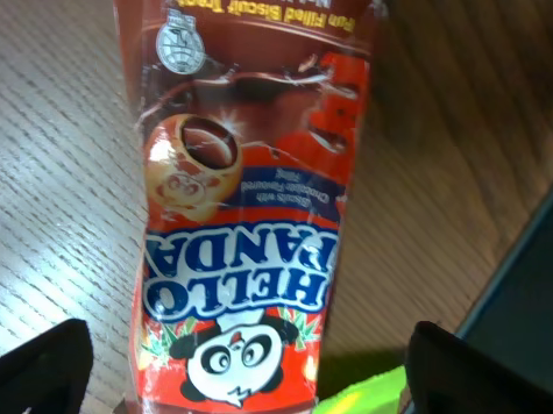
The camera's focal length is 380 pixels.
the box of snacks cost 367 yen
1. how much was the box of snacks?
367 yen
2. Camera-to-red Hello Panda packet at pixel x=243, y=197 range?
9.8 cm
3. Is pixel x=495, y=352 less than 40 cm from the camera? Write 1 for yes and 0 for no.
1
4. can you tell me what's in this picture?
a red and brown hello panda biscuit packet lies upside down on a wooden surface, with something bright green by its end and a dark object off to the right.
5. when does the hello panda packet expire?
can't tell from the photo
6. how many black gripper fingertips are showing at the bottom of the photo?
two
